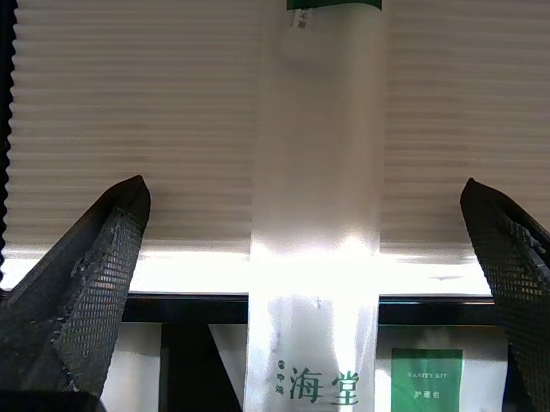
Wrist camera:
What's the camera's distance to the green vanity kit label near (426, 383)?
approximately 17.1 centimetres
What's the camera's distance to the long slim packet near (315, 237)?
approximately 11.8 centimetres
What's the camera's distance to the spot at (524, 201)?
approximately 13.3 centimetres
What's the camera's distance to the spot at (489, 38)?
approximately 13.7 centimetres
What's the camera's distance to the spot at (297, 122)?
approximately 12.4 centimetres
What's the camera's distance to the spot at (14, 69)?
approximately 13.2 centimetres
